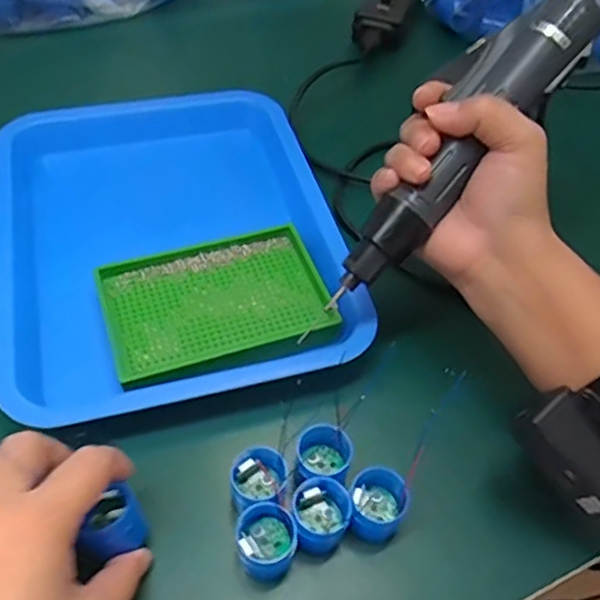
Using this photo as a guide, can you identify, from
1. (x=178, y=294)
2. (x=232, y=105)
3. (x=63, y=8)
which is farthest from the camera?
(x=63, y=8)

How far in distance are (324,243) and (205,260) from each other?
0.266 ft

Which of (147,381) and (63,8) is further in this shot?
(63,8)

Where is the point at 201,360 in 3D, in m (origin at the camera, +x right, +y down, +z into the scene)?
(-0.059, 0.037, 0.370)

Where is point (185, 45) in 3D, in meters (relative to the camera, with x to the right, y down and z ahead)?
(-0.140, -0.312, 0.765)

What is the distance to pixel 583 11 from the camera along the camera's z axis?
12.85 inches

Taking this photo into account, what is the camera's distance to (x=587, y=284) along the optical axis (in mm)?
324

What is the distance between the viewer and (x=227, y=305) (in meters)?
0.40

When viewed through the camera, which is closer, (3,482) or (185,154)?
(3,482)

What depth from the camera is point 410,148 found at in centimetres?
33.4

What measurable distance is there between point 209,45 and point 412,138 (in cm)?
54.2

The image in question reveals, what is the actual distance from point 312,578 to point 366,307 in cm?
16.0

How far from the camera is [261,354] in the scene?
0.38 meters

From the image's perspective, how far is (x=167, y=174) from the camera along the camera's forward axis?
0.53m

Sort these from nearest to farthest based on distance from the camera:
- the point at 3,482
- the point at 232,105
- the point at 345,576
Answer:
the point at 3,482
the point at 345,576
the point at 232,105

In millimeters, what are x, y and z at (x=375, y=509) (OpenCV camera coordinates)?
(40, 111, 325)

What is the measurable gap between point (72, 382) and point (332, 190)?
9.87 inches

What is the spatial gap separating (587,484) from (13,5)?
0.64 metres

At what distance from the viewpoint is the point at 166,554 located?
0.32 m

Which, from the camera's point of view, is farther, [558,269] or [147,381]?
[147,381]

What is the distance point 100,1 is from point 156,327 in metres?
0.42

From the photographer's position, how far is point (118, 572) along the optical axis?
277mm

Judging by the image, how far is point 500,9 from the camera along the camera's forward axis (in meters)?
0.64
